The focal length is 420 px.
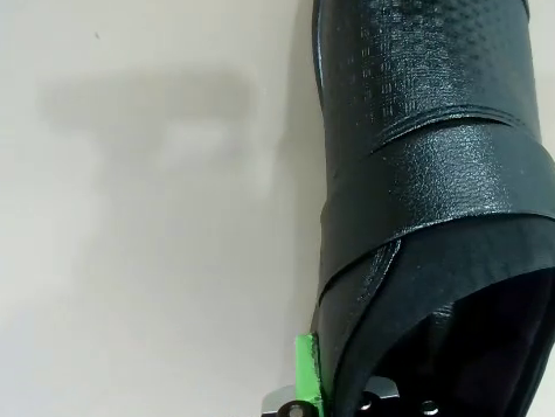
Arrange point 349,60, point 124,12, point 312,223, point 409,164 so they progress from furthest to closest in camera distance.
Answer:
point 312,223 > point 124,12 > point 349,60 > point 409,164

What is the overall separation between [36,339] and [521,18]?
0.753 ft

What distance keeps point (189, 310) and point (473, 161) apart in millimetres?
128

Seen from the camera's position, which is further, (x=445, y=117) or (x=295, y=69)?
(x=295, y=69)

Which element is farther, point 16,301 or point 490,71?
point 16,301

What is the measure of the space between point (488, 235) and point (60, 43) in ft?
0.493

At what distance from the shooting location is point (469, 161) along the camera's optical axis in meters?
0.087

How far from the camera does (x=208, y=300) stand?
0.564ft

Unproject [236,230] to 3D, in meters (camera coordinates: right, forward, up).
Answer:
(-0.016, 0.166, -0.009)

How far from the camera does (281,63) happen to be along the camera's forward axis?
0.153 m

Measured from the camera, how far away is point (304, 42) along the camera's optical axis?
152mm

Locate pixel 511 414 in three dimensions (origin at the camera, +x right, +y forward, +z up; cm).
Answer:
(7.9, 11.6, -6.9)

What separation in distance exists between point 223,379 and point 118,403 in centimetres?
5.3

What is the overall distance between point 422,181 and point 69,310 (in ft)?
0.484

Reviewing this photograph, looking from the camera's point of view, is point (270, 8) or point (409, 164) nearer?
point (409, 164)

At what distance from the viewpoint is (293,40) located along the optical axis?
0.151 meters

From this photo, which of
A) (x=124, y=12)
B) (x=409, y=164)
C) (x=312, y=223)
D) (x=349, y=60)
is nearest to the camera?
(x=409, y=164)

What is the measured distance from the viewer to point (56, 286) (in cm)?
15.6

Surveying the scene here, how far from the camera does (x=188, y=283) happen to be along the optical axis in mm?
168

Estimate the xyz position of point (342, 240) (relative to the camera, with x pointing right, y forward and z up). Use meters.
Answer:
(0.015, 0.096, -0.007)

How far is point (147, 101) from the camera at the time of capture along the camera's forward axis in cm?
14.7

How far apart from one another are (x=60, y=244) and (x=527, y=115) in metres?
0.168

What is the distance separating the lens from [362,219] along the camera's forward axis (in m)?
0.093
